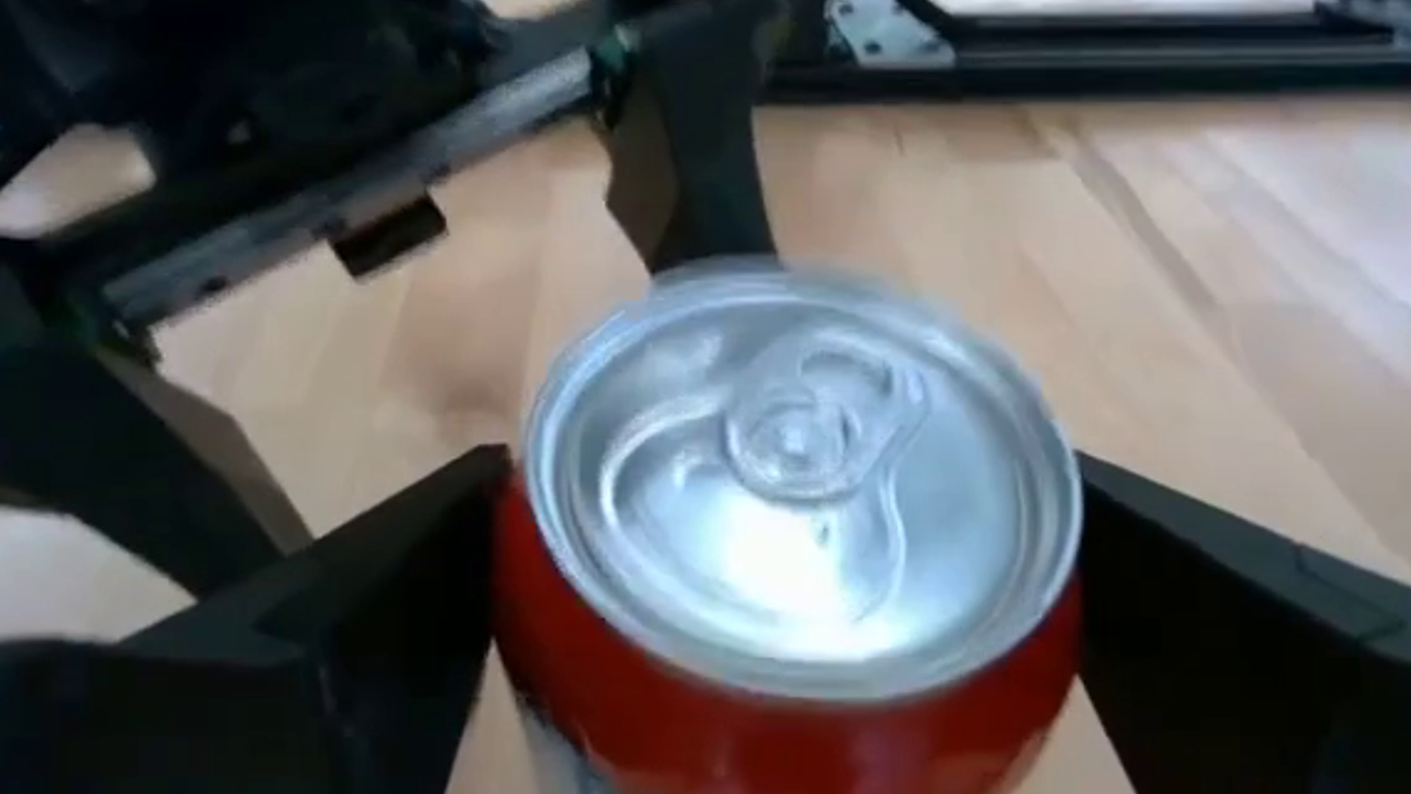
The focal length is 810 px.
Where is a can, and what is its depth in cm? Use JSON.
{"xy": [787, 596], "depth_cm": 7.5}
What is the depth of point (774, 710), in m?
0.069
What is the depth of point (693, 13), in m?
0.130
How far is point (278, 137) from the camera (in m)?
0.114
